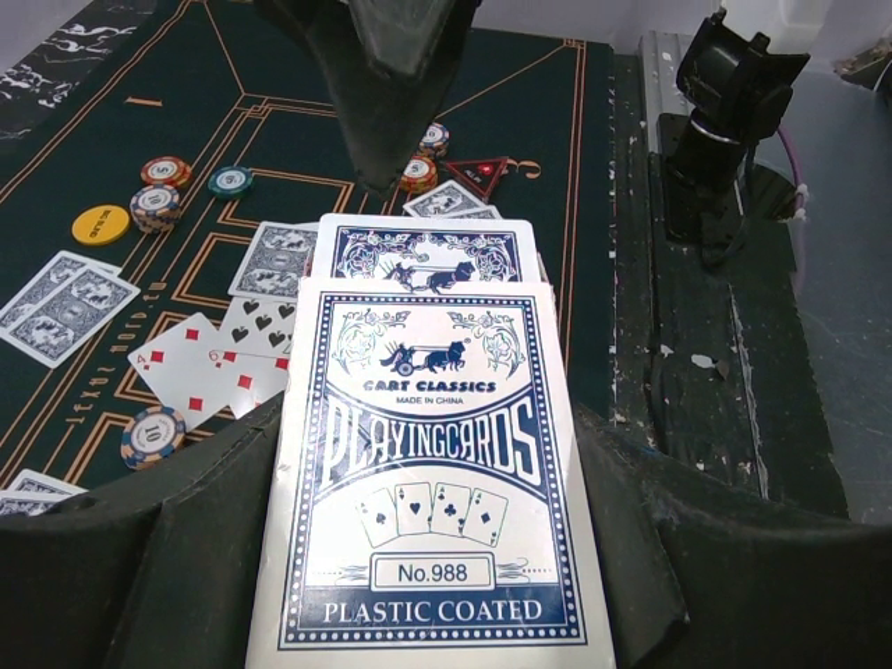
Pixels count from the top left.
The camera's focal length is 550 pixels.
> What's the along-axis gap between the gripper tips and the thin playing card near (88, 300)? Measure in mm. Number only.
223
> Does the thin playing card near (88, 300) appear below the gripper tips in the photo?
no
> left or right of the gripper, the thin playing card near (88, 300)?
left
